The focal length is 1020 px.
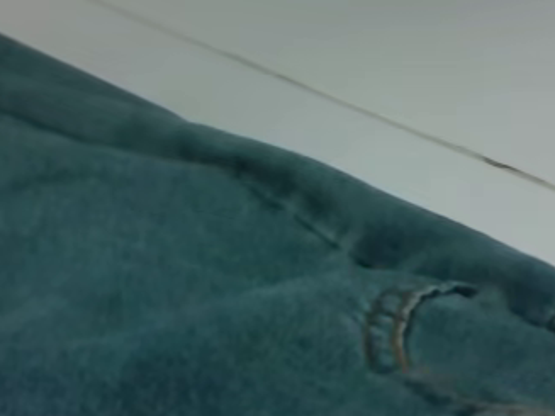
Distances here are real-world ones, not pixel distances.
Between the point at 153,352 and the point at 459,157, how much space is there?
8.62 inches

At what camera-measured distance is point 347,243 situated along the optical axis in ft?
1.06

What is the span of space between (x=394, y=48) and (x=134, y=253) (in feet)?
0.91

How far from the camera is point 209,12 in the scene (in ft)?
1.84

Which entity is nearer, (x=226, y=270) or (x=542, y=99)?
(x=226, y=270)

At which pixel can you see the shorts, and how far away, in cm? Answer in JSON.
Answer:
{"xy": [123, 374], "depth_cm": 25.1}

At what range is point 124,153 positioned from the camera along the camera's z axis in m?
0.35

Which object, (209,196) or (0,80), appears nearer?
(209,196)

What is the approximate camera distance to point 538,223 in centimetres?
39.5

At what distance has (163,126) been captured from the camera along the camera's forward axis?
37.1cm

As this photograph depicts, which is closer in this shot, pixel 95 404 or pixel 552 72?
pixel 95 404

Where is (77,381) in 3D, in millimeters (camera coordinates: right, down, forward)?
(-49, 42, 250)

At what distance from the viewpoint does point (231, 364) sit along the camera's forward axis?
9.99 inches

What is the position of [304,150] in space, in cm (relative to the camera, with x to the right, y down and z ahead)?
(1.1, -2.4, 42.6)

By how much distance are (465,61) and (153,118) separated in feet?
0.72

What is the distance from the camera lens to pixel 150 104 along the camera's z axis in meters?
0.42

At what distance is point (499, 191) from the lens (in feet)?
1.36

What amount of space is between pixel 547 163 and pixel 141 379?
0.821ft
